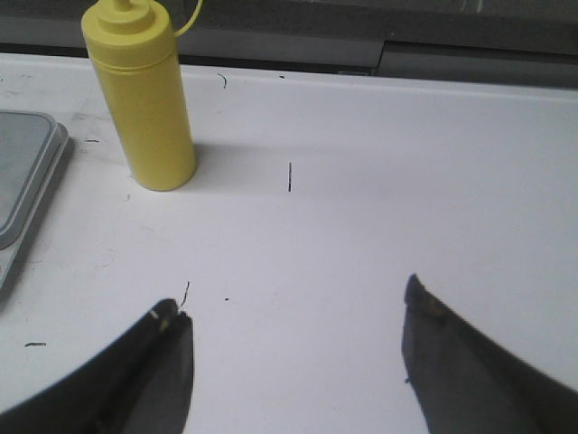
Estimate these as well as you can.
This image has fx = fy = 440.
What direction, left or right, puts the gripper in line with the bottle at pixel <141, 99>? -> left
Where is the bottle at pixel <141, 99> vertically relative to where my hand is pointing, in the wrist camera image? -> 0.03 m up
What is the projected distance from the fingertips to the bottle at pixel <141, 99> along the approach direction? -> 0.24 m
